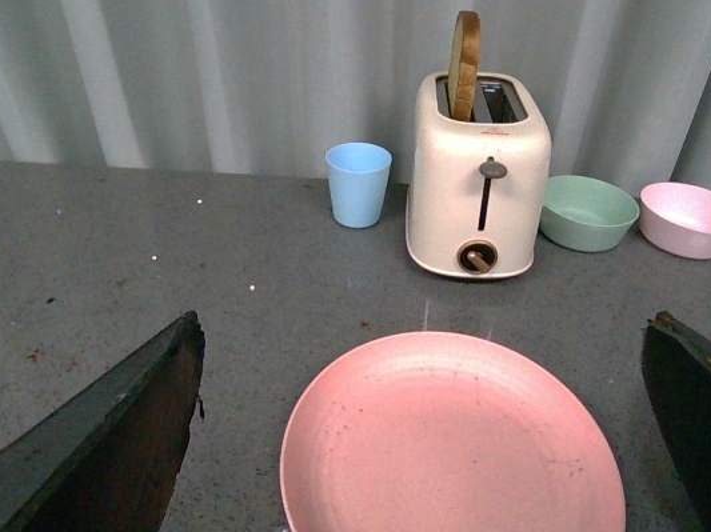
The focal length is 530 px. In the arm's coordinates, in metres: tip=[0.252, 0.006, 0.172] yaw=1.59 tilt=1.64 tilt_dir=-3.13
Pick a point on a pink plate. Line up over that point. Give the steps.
Pink plate: at (454, 439)
Going straight down, the gripper lands: below the image
Gap right in the image: about 0.060 m
Gap up in the image: about 0.200 m
Image right, in the arm's axes = (cos(yaw), sin(yaw)) = (cos(1.59), sin(1.59)) = (-0.019, 1.000)
Image up, in the arm's axes = (-sin(yaw), cos(yaw)) = (-1.000, -0.019)
Move = gap right * image right + gap up * image up = 0.060 * (-0.019, 1.000) + 0.200 * (-1.000, -0.019) = (-0.201, 0.056) m
Target = tip + move = (0.252, 0.006) + (-0.201, 0.056) = (0.051, 0.062) m
Distance to move = sqrt((-0.201)^2 + 0.056^2) = 0.209 m
Lined up already (within 0.02 m)? 0.209 >= 0.02, so no
